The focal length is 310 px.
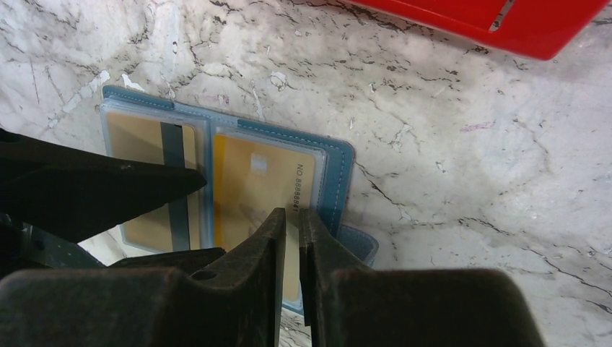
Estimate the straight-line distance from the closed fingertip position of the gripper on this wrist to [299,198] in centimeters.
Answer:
0.8

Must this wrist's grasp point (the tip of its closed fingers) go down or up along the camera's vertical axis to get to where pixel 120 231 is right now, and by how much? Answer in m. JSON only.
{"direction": "down", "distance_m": 0.021}

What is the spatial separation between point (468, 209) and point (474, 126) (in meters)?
0.03

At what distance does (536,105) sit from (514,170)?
23 millimetres

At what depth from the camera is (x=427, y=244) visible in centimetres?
13.6

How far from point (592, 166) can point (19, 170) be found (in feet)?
0.67

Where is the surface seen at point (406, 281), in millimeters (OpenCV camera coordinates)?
(10, 11, 33)

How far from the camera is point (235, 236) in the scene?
0.17m

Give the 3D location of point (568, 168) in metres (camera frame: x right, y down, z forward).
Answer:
(0.088, -0.003, 0.105)

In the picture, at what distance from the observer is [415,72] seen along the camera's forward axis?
0.376 ft

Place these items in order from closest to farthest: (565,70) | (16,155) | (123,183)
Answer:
(565,70)
(16,155)
(123,183)

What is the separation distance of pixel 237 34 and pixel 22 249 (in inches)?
5.46

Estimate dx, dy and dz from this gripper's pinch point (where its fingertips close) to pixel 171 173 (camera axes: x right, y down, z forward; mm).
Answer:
(-60, -20, 4)

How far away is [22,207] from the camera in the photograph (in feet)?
0.41

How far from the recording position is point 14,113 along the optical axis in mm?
244

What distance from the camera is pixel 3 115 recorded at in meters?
0.25

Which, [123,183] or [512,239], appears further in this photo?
[123,183]

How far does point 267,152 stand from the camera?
15.0cm

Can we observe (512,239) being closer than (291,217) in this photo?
Yes

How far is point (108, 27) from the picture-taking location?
6.72 inches

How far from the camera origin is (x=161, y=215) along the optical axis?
19.0 cm

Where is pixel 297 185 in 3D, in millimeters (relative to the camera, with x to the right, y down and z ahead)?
(-5, 5, 149)

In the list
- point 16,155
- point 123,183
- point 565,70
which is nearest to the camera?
point 565,70

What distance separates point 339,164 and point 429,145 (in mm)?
39

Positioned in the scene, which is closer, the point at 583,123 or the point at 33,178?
the point at 583,123

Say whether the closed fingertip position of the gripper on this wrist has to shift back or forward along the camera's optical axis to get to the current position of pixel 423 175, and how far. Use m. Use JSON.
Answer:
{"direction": "back", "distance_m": 0.023}
